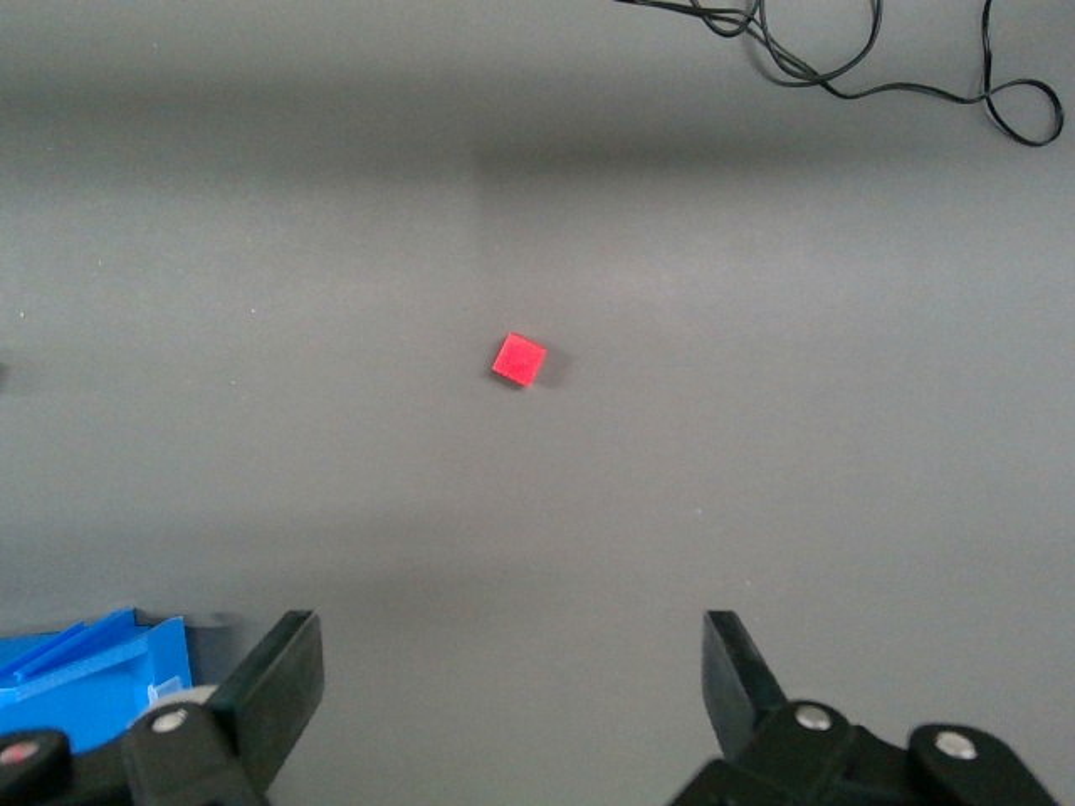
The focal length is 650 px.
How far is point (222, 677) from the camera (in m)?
0.63
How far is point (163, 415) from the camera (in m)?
0.61
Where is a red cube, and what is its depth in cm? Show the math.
Location: (518, 358)
Edges: (509, 381), (530, 339)
Apparent size = sqrt((530 - 509)**2 + (381 - 339)**2) = 47 px
Actual size ~ 4.2 cm
Distance from the camera = focal length * actual size / apparent size = 650 * 4.2 / 47 = 58.1 cm
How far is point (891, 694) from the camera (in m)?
0.63
